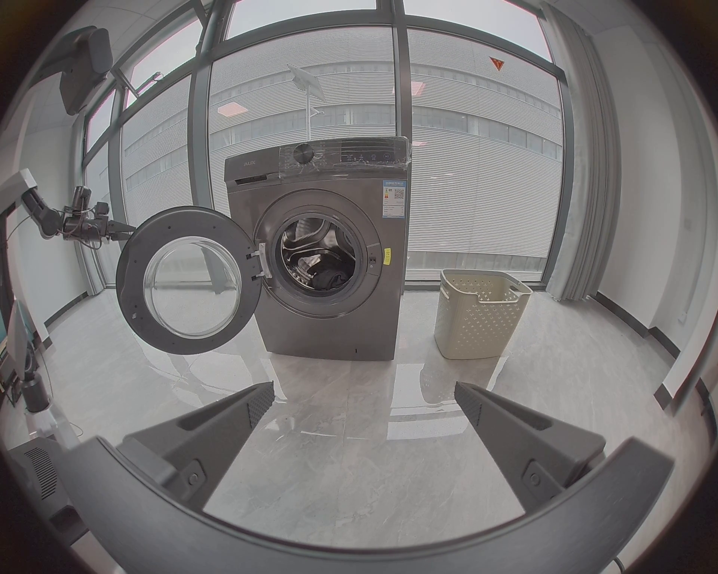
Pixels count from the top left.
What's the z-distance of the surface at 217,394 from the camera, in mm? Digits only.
607
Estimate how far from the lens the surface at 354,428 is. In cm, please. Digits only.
54.0
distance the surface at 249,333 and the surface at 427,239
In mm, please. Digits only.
1280
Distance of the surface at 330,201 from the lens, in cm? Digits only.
54.1
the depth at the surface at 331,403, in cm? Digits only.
63.0
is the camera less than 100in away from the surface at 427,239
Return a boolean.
True
